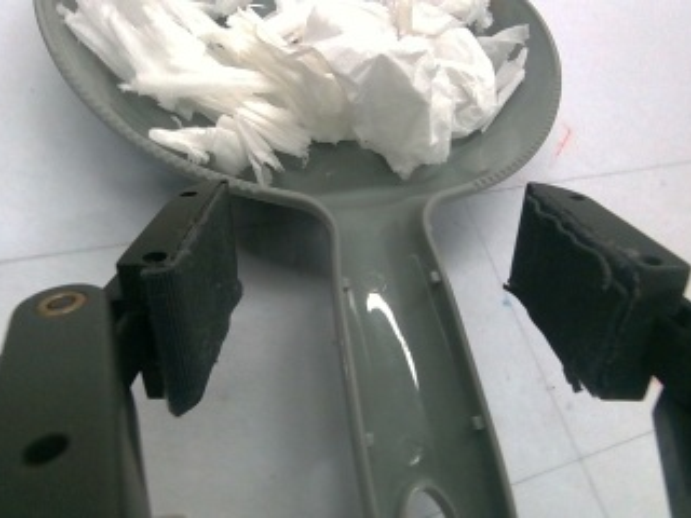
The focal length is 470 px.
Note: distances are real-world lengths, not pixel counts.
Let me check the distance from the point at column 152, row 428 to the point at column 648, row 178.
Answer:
203 mm
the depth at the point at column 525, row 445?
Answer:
132 mm
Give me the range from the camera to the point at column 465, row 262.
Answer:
156 mm
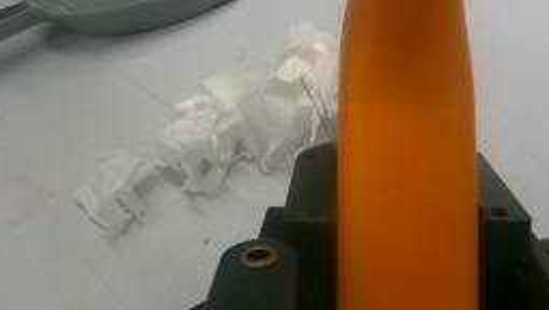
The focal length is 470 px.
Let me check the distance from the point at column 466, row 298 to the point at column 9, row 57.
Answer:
450 mm
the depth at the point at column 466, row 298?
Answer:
64 mm
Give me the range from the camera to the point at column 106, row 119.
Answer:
330 mm
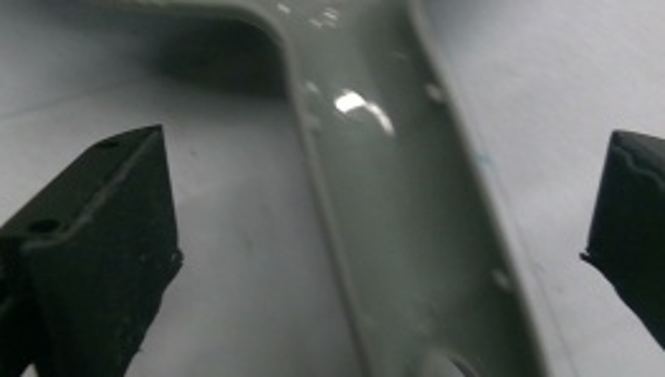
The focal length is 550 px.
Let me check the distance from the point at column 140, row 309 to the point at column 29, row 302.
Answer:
19 mm
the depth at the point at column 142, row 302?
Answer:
88 mm
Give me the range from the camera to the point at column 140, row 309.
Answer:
86 mm
